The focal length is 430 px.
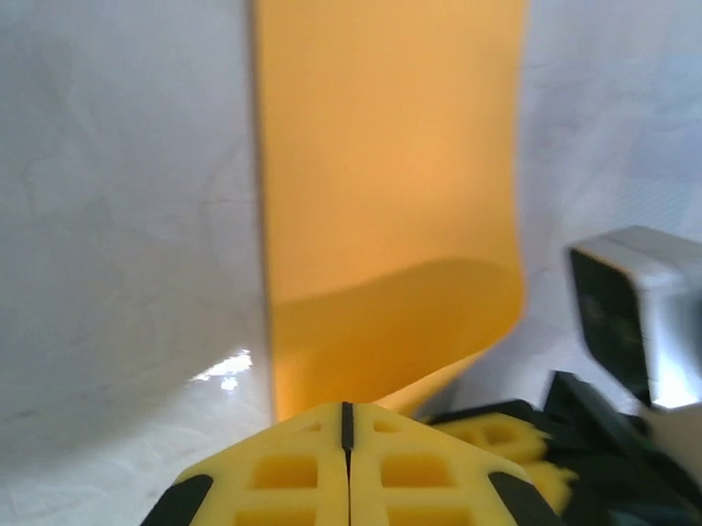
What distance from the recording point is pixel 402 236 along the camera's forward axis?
0.418 feet

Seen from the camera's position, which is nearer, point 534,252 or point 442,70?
point 442,70

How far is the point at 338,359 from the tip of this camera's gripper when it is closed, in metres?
0.03

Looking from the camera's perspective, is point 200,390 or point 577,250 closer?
point 200,390

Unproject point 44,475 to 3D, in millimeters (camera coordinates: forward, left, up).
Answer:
(82, 58, -40)

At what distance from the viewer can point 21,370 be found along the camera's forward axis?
0.07 metres

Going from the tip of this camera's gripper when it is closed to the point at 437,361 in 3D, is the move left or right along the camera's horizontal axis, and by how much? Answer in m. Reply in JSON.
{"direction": "right", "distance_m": 0.033}

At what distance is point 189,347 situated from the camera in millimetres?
94

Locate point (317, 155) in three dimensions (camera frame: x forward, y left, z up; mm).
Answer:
(101, 6, 26)

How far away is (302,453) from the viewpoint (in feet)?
0.23

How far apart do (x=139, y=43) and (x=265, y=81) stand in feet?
0.08

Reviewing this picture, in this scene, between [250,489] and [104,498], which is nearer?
[250,489]

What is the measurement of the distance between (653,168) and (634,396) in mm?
188

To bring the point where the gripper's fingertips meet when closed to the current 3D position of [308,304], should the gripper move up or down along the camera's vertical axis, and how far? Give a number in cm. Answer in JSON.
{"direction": "up", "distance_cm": 2.5}

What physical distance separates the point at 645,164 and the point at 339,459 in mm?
257

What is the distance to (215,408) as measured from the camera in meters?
0.10

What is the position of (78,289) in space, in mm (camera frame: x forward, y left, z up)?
(76, 48, -5)

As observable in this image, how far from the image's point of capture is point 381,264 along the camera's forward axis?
0.410 feet

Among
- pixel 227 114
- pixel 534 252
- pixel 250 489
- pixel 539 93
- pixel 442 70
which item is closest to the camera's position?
pixel 250 489

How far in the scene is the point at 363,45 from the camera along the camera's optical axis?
0.10 metres

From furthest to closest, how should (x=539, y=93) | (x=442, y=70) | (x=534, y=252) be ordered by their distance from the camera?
(x=534, y=252) > (x=539, y=93) > (x=442, y=70)

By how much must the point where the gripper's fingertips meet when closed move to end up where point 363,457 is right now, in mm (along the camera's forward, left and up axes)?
(-26, -2, 5)

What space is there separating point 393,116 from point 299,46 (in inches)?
1.25

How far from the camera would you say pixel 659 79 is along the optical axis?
0.718ft

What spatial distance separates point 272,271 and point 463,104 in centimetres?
7.7

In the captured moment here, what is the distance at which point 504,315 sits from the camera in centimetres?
18.1

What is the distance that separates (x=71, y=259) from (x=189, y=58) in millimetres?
41
